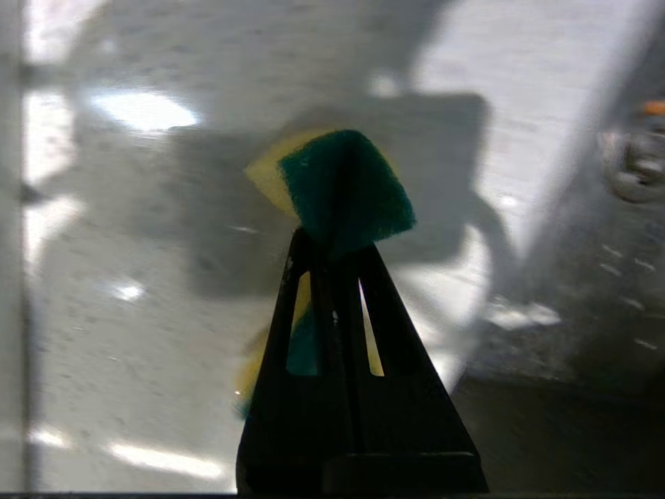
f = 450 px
the point at (281, 66) camera distance: 12.0 cm
estimated depth of the point at (219, 108): 12.3 cm
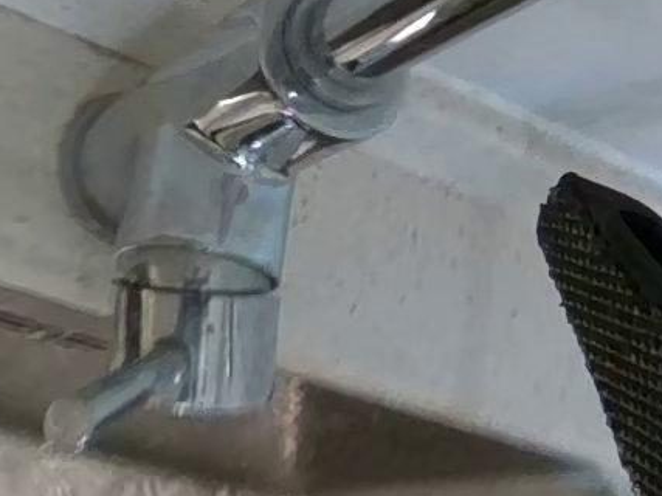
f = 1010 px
the point at (613, 343) camera distance: 11.3 cm
estimated depth of the point at (172, 157): 23.9 cm
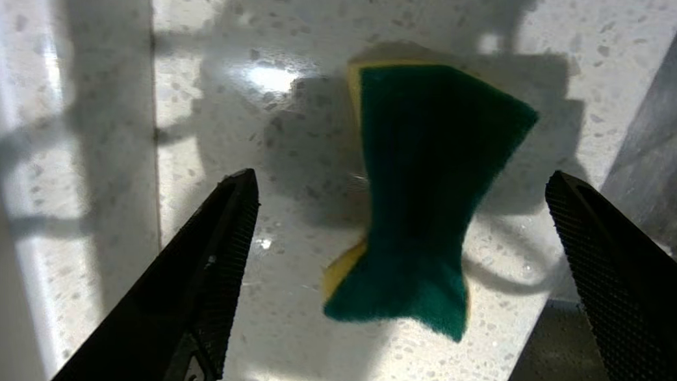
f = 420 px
the point at (380, 4) camera distance: 12.4 cm
estimated depth of the point at (531, 211): 14.7 cm
